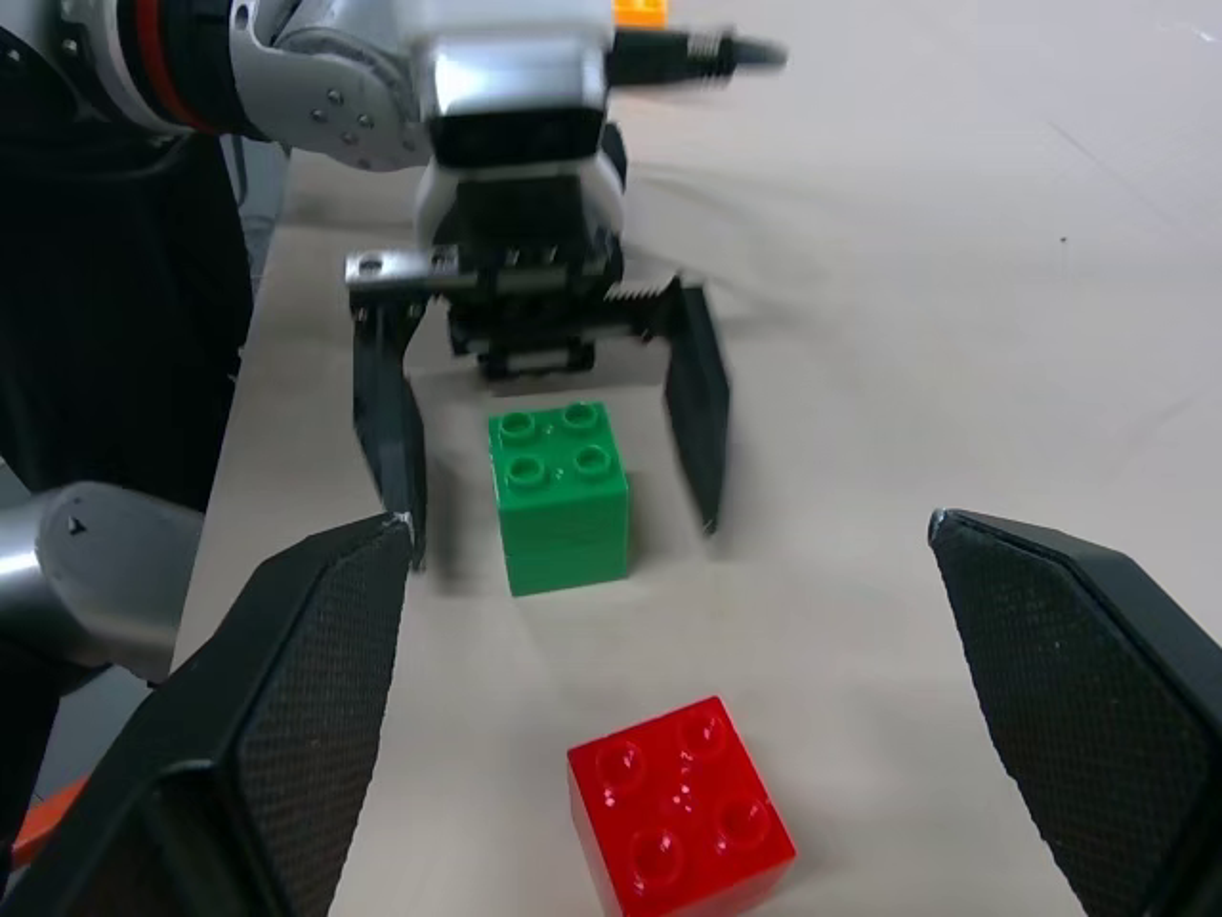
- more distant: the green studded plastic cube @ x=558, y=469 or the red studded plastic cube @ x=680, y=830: The green studded plastic cube.
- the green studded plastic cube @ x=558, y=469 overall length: 2 inches.
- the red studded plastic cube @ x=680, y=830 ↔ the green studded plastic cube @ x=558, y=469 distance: 3 inches.
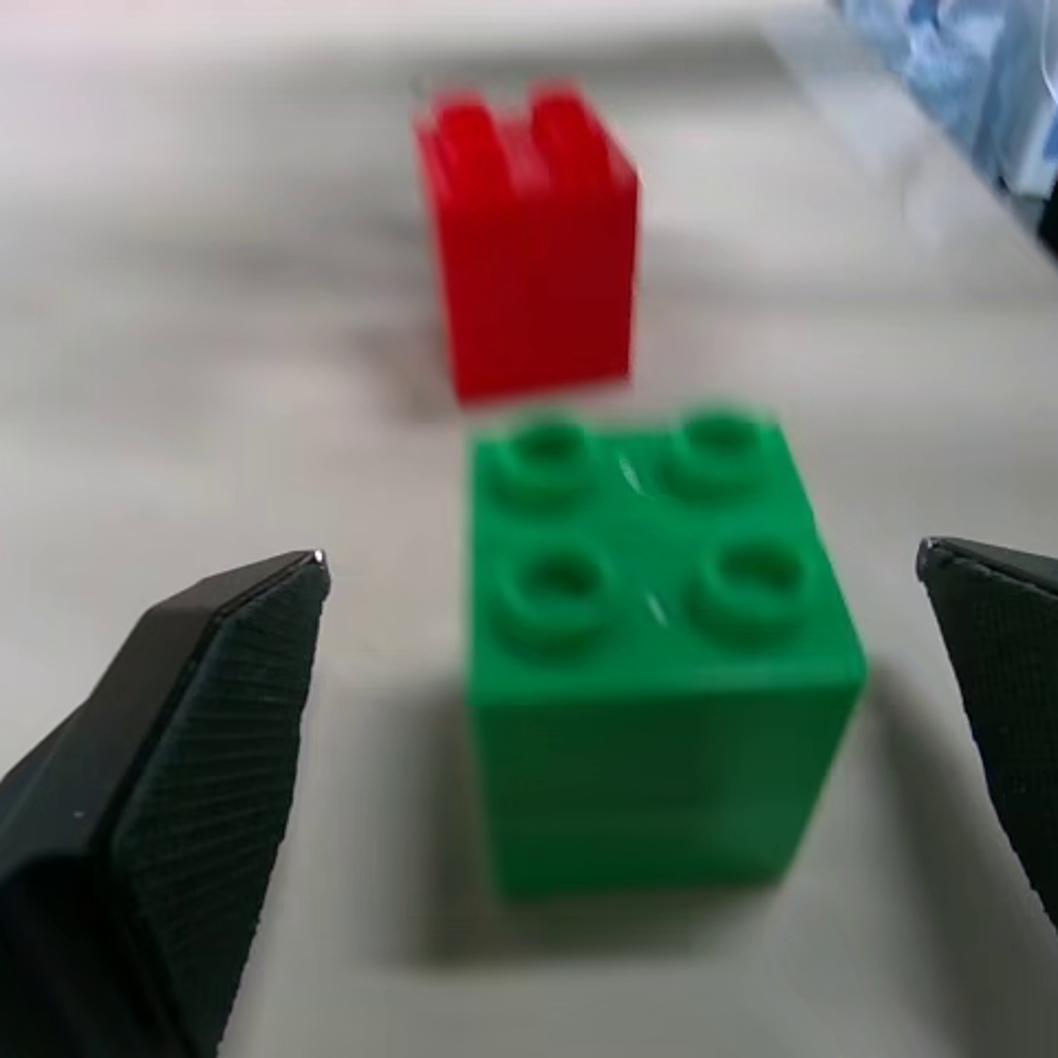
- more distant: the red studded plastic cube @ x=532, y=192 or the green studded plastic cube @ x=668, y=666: The red studded plastic cube.
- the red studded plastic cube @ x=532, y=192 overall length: 2 inches.
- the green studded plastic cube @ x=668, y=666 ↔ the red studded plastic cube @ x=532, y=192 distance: 3 inches.
